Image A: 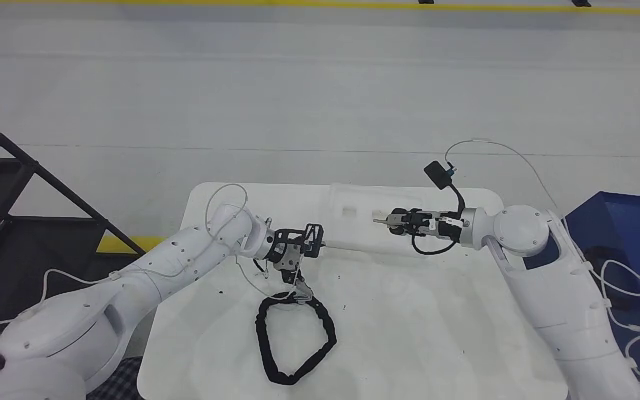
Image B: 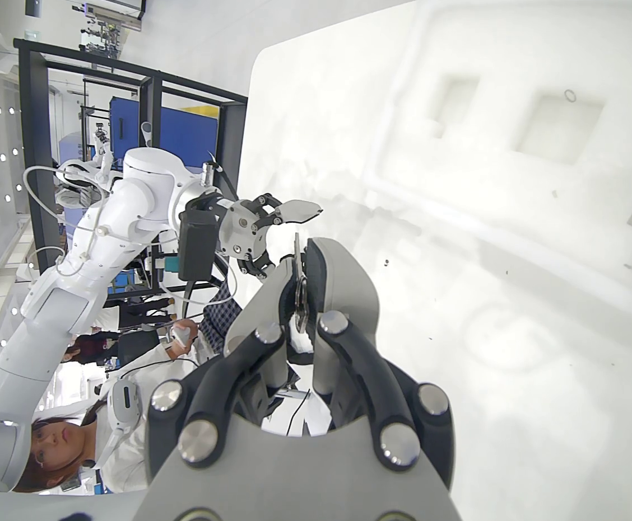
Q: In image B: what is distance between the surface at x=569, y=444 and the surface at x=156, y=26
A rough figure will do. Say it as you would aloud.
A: five hundred twenty centimetres
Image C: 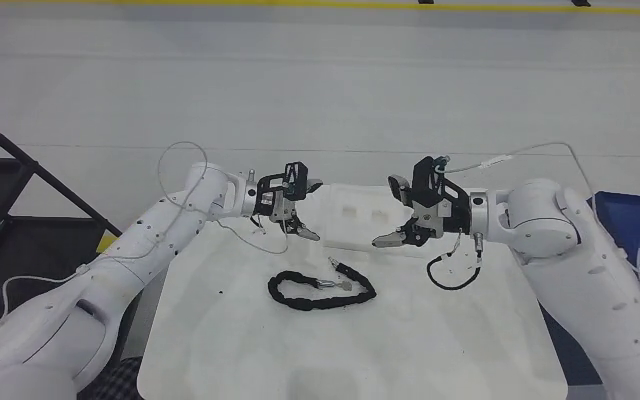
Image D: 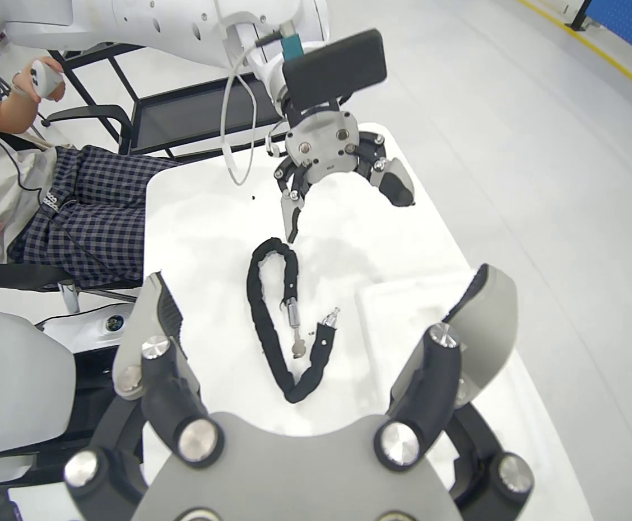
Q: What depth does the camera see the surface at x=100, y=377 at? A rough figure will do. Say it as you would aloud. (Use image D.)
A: seventy centimetres
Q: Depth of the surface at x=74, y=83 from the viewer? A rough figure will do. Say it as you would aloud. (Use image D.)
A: seventy-two centimetres
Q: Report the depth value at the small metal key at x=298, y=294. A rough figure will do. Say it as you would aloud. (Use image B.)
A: twelve centimetres
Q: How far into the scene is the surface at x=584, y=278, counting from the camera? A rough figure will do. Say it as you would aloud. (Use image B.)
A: eighteen centimetres
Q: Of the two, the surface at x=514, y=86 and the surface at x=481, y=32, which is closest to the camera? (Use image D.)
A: the surface at x=514, y=86
